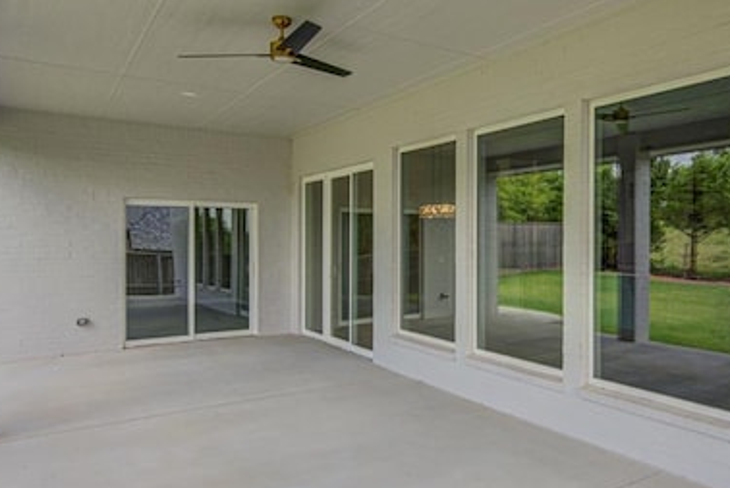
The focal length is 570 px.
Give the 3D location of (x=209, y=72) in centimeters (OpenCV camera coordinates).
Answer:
(-143, -162, 562)

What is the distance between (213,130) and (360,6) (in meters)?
4.96

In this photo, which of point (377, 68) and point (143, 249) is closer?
point (377, 68)

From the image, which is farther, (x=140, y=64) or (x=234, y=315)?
(x=234, y=315)

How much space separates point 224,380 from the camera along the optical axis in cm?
609

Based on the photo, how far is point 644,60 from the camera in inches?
143

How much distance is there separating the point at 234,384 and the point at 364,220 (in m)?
2.64

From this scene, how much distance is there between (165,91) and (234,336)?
3759 millimetres

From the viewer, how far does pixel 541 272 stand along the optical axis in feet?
15.4

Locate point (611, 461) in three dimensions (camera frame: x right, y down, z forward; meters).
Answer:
(1.64, 1.45, 3.64)

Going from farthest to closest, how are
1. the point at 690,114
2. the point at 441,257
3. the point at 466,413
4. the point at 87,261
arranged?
the point at 87,261 > the point at 441,257 > the point at 466,413 > the point at 690,114

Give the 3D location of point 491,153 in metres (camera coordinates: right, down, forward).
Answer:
(1.19, -0.84, 5.21)

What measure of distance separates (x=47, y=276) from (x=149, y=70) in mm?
3409

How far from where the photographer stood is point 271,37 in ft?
15.1

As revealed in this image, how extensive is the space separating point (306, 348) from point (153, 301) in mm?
2278

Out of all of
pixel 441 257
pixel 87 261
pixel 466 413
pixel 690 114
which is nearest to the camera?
pixel 690 114

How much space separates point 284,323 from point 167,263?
1.89m

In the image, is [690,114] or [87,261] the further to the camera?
[87,261]

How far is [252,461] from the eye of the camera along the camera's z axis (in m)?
3.89

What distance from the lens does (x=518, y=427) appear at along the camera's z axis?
14.4ft

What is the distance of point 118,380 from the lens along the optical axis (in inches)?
246

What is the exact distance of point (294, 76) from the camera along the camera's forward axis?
18.5ft

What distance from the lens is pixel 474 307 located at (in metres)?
5.27
